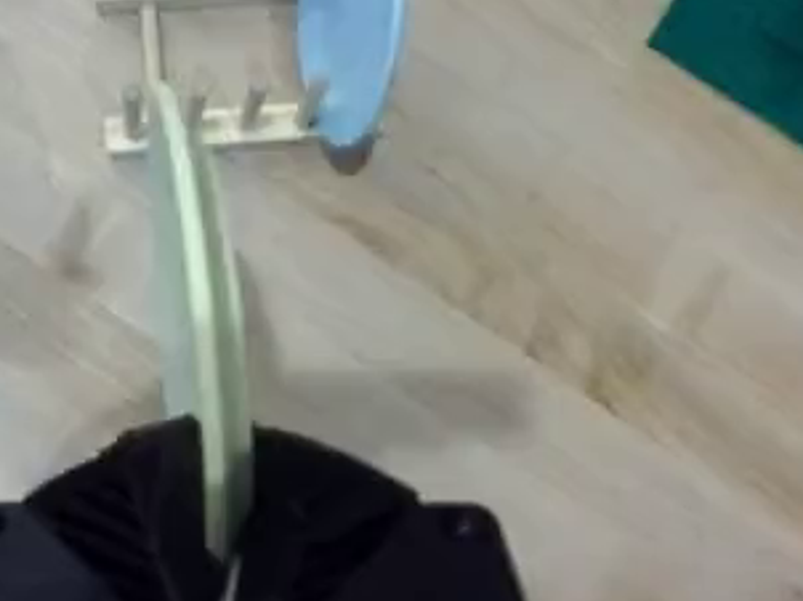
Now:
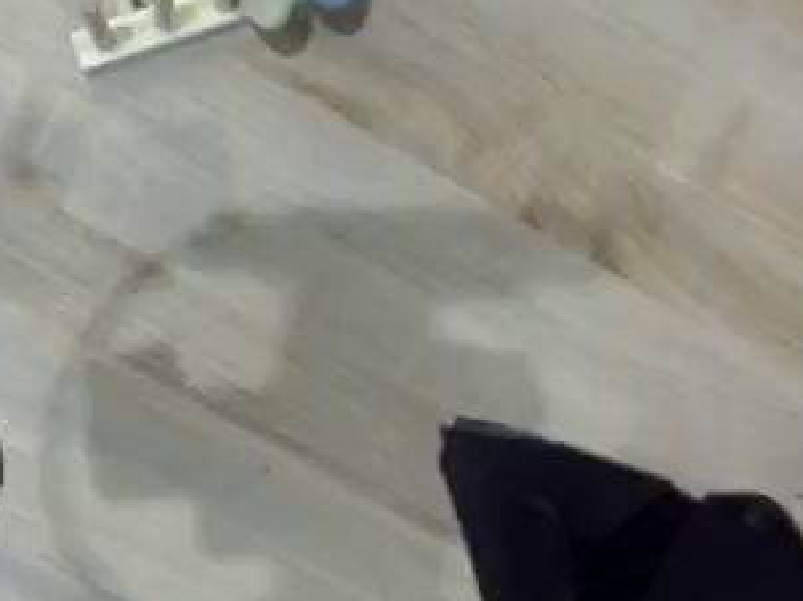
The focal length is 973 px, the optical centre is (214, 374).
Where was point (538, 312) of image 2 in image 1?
[535, 438]
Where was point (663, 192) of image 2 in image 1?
[650, 339]
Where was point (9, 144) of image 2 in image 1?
[63, 244]
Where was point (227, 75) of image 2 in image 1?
[267, 202]
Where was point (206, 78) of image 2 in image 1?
[248, 203]
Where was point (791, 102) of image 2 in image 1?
[761, 269]
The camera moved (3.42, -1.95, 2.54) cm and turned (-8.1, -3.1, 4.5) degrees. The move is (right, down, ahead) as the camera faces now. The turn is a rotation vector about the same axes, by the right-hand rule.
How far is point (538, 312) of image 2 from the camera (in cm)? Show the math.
Same point in image 1: (535, 438)
Lens distortion: small
Corrected for the turn = (535, 438) rotated by (8.1, 3.1, -4.5) degrees = (594, 272)
Parallax in x = 594 - 538 = 56 px
Pixels from centre = 594 - 214 = 380 px
Depth = (focal length * move right - pixels from centre * move ahead) / parallax = (973 * 3.42 - 380 * 2.54) / 56 = (3327.66 - 965.2) / 56 = 2362.46 / 56 = 42.2 cm
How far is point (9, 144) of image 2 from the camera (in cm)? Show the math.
Same point in image 1: (63, 244)
Lens distortion: small
Corrected for the turn = (63, 244) rotated by (8.1, 3.1, -4.5) degrees = (98, 113)
Parallax in x = 98 - 9 = 89 px
Pixels from centre = 98 - 214 = -116 px
Depth = (focal length * move right - pixels from centre * move ahead) / parallax = (973 * 3.42 - (-116) * 2.54) / 89 = (3327.66 - (-294.64)) / 89 = 3622.3 / 89 = 40.7 cm
